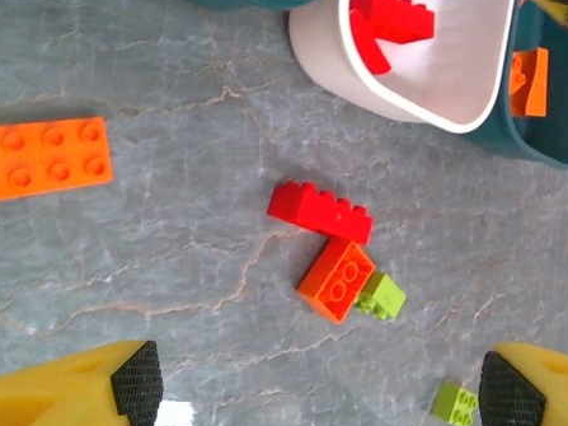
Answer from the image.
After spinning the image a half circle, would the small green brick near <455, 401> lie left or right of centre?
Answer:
left
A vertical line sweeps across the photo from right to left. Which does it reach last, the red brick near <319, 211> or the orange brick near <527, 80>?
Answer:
the red brick
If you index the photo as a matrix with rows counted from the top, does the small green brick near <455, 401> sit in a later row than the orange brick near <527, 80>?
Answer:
yes
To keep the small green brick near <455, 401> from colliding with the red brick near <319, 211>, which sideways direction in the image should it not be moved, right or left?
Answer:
left
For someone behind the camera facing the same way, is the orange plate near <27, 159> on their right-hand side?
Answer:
no
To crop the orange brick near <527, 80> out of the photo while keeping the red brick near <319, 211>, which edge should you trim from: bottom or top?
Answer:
top
